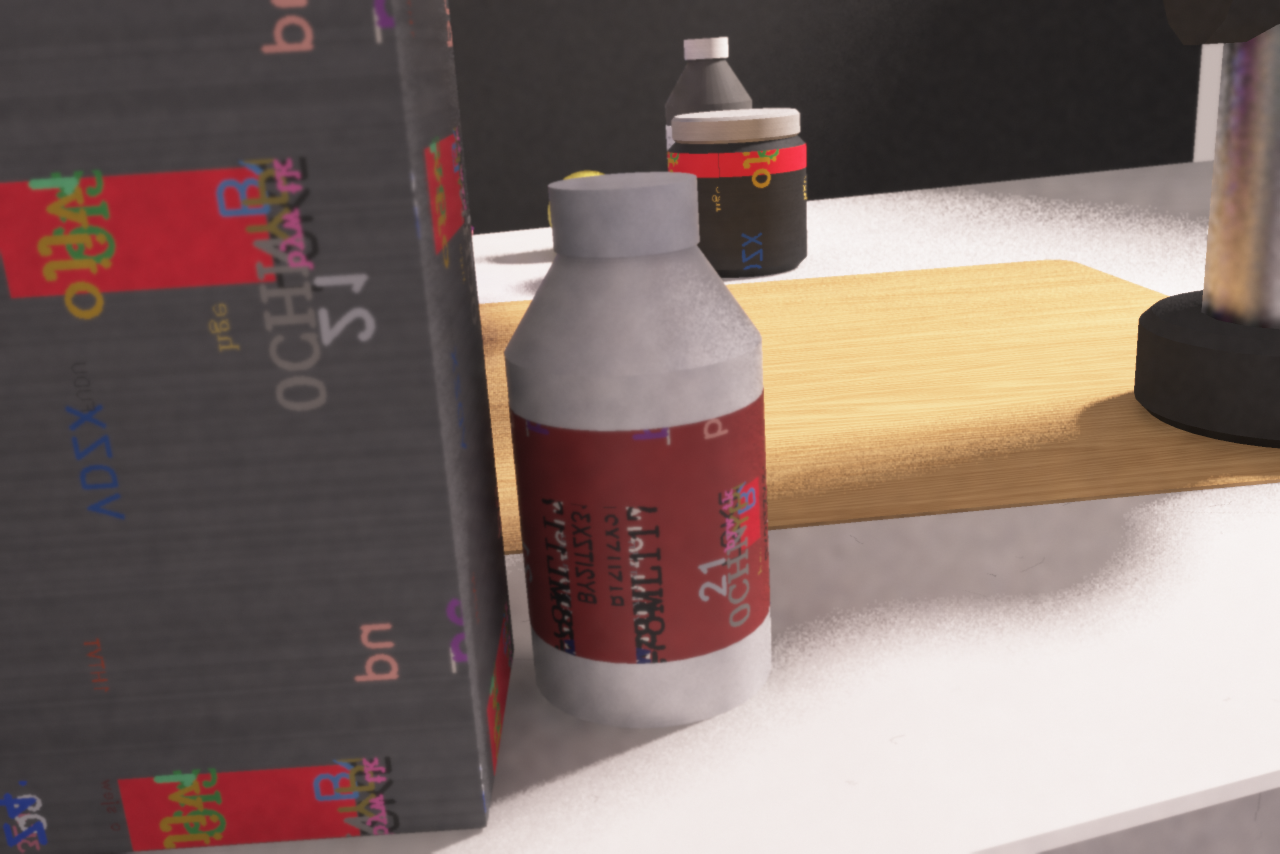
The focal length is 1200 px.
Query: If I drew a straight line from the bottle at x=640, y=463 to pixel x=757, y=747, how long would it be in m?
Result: roughly 0.062 m
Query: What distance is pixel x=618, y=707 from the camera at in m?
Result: roughly 0.248 m
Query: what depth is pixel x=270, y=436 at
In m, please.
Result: roughly 0.196 m
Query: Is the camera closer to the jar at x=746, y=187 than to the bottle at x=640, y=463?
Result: no
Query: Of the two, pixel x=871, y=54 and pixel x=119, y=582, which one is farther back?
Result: pixel x=871, y=54
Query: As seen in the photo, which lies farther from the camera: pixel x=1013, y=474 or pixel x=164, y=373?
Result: pixel x=1013, y=474
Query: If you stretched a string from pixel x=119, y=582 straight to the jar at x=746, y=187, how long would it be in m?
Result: roughly 0.546 m
